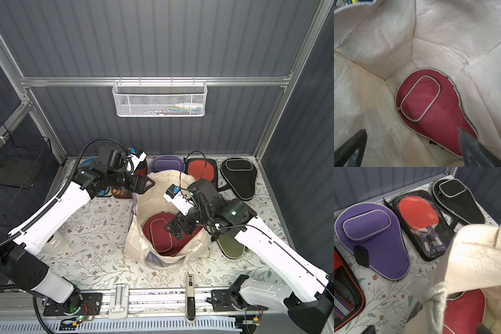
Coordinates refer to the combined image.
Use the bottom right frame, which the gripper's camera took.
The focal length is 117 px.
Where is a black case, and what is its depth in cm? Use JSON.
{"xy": [456, 199], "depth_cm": 51.8}
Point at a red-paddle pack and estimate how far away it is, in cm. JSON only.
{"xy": [420, 220], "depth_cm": 43.3}
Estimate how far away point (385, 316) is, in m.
0.326
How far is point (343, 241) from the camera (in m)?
0.350
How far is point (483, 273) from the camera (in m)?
0.174
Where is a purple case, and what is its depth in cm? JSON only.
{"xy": [373, 237], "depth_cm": 37.7}
